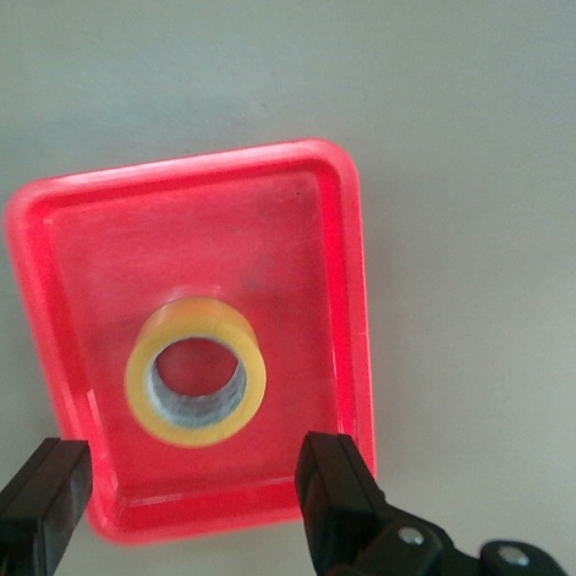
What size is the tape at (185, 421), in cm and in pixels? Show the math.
Actual size ≈ 12.2 cm
Opposite edges: (169, 443), (226, 304)
Apparent size = √((226 - 169)² + (443 - 304)²) = 150 px
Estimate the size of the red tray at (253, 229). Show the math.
Actual size ≈ 26.3 cm
Opposite edges: (44, 368), (366, 319)
Apparent size = √((366 - 44)² + (368 - 319)²) = 326 px
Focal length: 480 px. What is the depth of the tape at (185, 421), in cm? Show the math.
Depth = focal length · actual size / apparent size = 480 · 12.2 / 150 = 39.0 cm
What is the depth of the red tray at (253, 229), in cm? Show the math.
Depth = focal length · actual size / apparent size = 480 · 26.3 / 326 = 38.7 cm
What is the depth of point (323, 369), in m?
0.424
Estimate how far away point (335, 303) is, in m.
0.401
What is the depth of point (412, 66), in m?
0.355
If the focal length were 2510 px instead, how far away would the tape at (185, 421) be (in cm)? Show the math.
Depth = focal length · actual size / apparent size = 2510 · 12.2 / 150 = 204.1 cm
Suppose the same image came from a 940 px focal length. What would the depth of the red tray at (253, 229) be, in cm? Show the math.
Depth = focal length · actual size / apparent size = 940 · 26.3 / 326 = 75.8 cm
